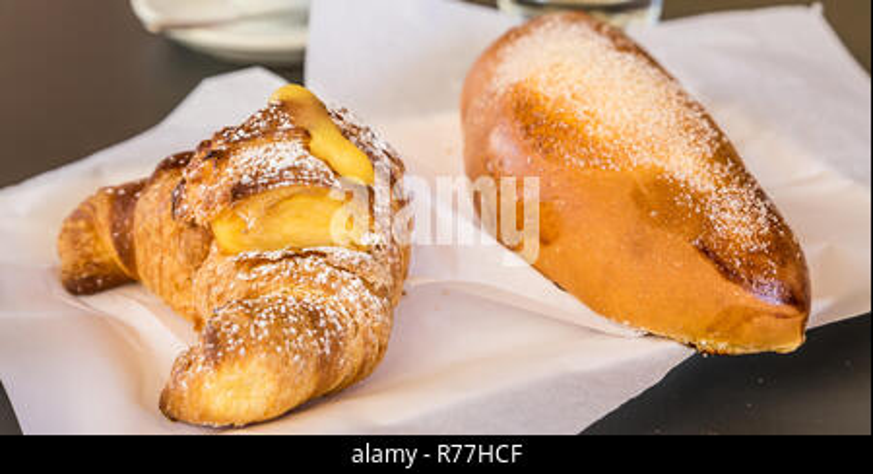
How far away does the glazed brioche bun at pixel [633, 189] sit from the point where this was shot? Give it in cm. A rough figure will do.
49 centimeters
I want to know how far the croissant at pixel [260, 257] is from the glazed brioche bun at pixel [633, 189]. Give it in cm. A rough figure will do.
13 centimeters
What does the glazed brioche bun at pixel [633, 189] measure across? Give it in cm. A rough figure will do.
8 centimeters
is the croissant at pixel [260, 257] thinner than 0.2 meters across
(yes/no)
yes
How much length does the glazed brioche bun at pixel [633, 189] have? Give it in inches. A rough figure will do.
6 inches
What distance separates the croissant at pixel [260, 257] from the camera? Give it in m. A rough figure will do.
0.45 meters
